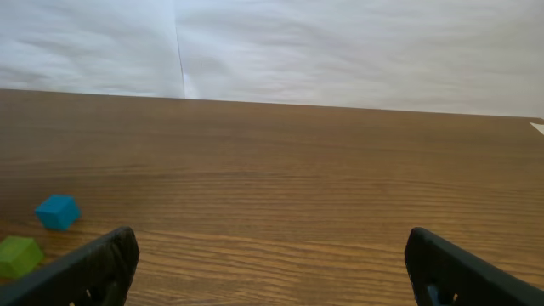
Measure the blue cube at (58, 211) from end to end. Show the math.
True span: about 4.3 cm
Edges: (48, 197), (69, 227)
Apparent span = sqrt((69 - 48)^2 + (227 - 197)^2) = 37 px
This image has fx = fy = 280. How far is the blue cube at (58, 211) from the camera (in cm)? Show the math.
Depth = focal length * true span / apparent span = 280 * 4.3 / 37 = 32.5 cm
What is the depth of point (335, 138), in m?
0.513
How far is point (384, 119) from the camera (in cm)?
58.6
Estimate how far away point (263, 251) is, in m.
0.297
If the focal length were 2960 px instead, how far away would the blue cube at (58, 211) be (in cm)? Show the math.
Depth = focal length * true span / apparent span = 2960 * 4.3 / 37 = 344.0 cm
